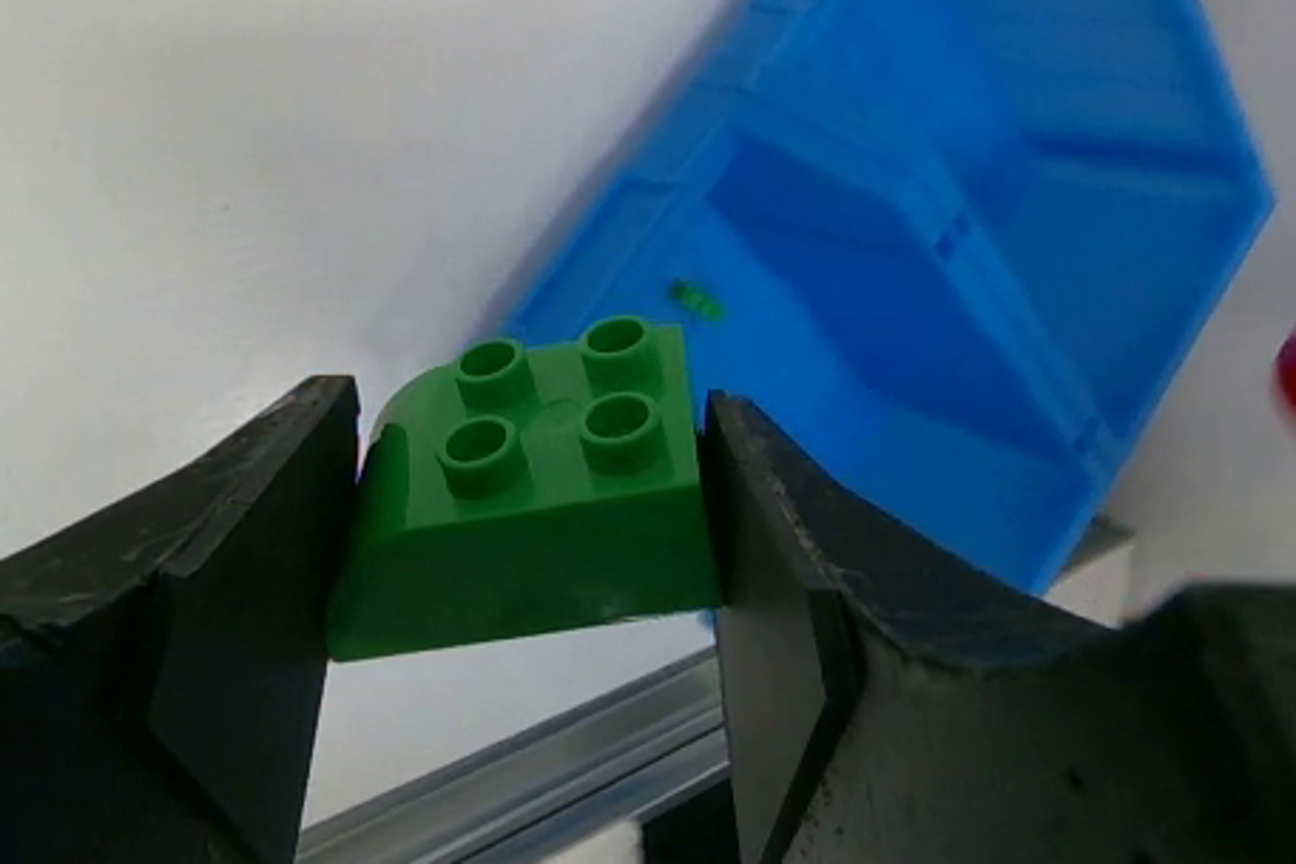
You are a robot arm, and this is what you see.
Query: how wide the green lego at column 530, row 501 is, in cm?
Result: 3.9
